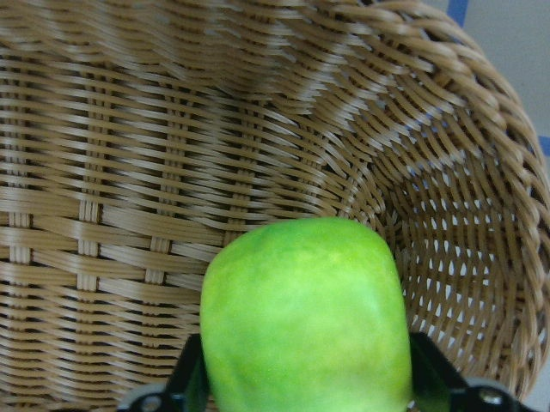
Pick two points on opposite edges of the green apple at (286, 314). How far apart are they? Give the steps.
Real span ≈ 7.3 cm
Edge pixels: (200, 314), (405, 314)
Span in the image = 405 - 200 = 205 px
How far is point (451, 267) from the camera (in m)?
0.191
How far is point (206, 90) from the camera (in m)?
0.185
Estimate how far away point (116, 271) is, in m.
0.192
